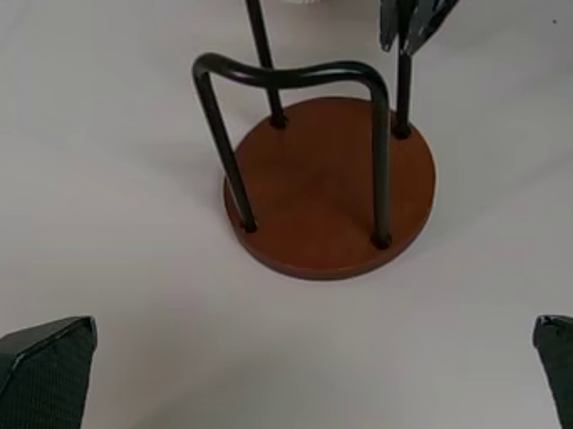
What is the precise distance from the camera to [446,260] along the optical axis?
0.32 m

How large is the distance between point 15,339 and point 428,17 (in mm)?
204

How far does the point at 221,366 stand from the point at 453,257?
0.12 metres

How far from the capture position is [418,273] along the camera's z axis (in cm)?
31.4

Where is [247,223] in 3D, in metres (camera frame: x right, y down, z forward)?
(-0.019, 0.005, 0.313)

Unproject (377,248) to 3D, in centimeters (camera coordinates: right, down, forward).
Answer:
(4.2, 1.7, 31.0)

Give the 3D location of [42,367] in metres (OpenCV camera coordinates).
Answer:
(-0.030, 0.019, 0.077)

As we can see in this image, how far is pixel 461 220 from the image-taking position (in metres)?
0.33

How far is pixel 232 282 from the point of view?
31.6 centimetres

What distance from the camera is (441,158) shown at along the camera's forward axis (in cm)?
35.0

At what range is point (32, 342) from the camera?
0.08 meters

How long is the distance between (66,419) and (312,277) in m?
0.23

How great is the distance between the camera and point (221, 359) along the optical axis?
11.55 inches

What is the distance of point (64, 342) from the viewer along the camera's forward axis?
8.6 centimetres

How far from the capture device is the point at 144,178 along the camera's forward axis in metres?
0.35
